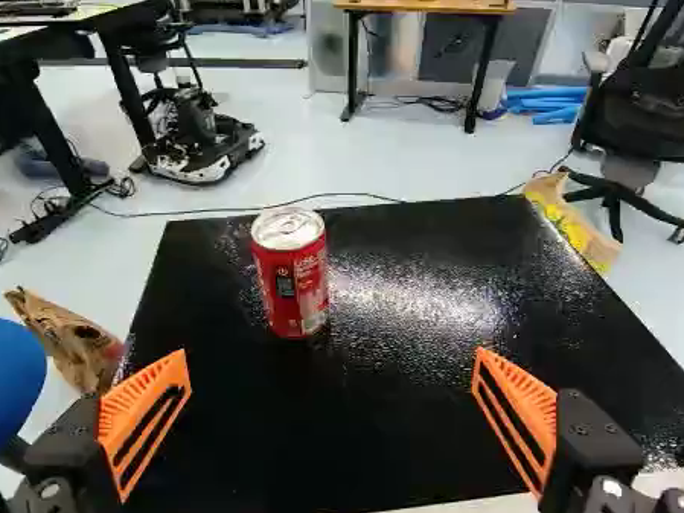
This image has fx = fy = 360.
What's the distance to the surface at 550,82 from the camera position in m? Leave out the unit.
2.87
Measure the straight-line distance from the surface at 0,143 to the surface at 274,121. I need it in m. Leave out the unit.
1.91
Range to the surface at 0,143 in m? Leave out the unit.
2.45
